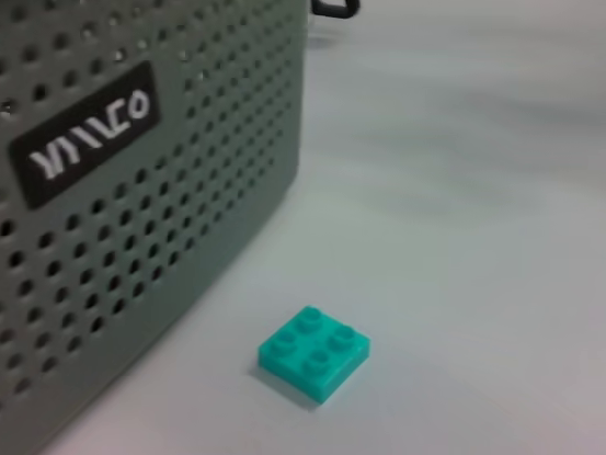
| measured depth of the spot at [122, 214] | 21.6 centimetres |
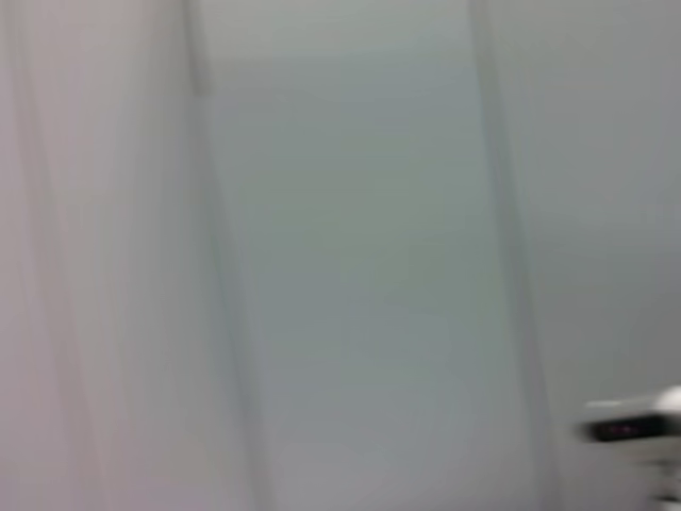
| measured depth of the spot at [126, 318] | 61.2 centimetres |
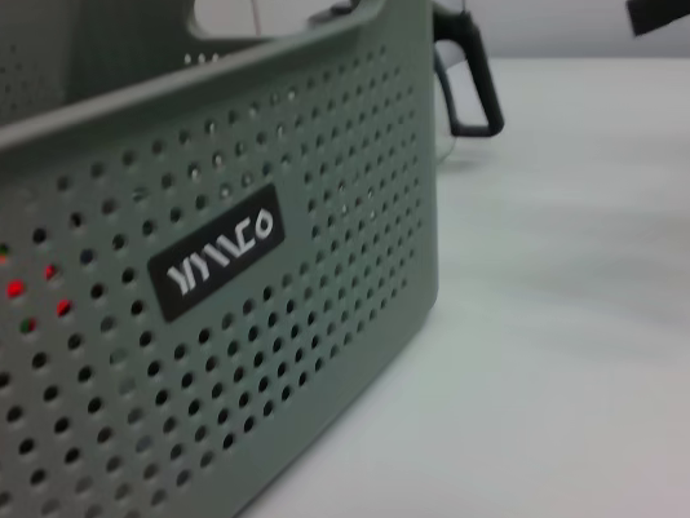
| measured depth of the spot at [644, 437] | 30.1 centimetres |
